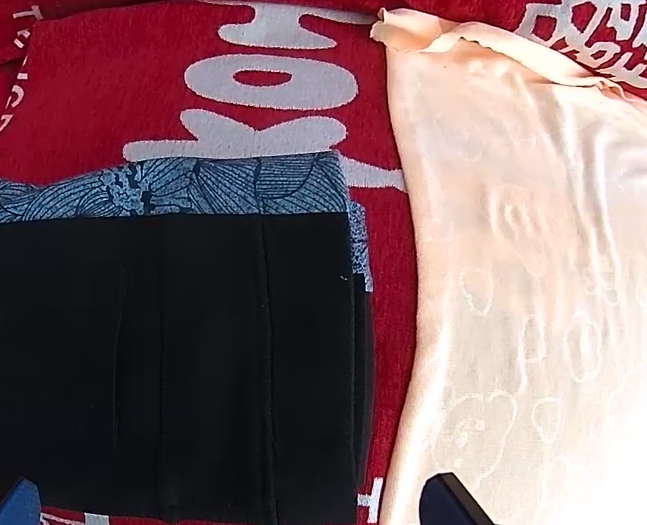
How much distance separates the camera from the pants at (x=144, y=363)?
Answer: 22.1 centimetres
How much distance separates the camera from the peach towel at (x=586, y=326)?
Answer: 32.3 centimetres
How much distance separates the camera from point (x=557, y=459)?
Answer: 29.1 centimetres
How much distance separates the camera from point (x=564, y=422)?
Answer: 29.9 centimetres
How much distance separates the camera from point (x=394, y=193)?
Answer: 34.1 centimetres
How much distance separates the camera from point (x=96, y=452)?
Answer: 20.4 centimetres
